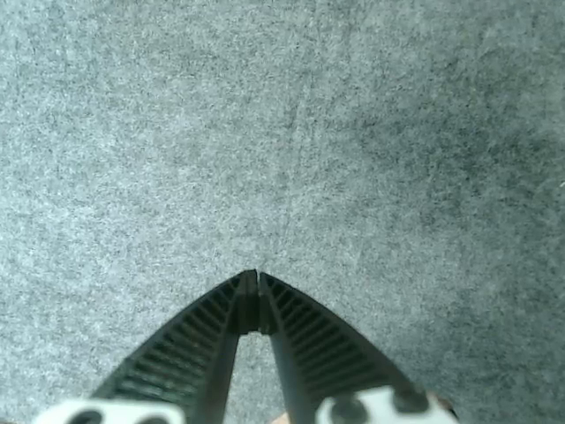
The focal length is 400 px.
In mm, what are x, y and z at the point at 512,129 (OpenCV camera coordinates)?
(126, -45, 217)

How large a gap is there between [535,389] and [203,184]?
23.0 centimetres

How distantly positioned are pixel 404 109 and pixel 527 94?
0.06m

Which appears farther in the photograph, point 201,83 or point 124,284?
point 124,284

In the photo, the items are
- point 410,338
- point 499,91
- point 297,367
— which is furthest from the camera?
point 410,338

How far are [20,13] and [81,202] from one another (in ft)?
0.39

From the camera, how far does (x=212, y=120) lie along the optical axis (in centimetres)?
23.4

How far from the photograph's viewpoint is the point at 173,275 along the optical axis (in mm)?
249

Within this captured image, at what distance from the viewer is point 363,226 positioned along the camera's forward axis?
9.09 inches

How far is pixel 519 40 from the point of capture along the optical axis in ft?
0.69

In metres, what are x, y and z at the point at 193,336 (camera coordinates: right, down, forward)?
(-0.022, 0.031, 0.099)

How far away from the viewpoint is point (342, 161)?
22.8cm

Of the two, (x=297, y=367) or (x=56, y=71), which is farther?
(x=56, y=71)

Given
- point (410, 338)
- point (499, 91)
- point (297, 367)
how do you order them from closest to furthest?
point (297, 367) < point (499, 91) < point (410, 338)

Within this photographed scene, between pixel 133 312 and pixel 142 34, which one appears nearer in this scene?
pixel 142 34

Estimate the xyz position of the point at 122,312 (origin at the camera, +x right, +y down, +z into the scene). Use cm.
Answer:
(-10.2, 6.4, 25.6)

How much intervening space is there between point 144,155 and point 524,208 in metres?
0.22

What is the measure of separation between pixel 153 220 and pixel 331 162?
0.375ft

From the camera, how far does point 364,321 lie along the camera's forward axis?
0.24 meters

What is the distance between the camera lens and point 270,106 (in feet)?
0.75

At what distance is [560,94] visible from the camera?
21.2cm

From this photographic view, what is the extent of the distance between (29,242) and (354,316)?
0.21 metres

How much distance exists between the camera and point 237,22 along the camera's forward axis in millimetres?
224
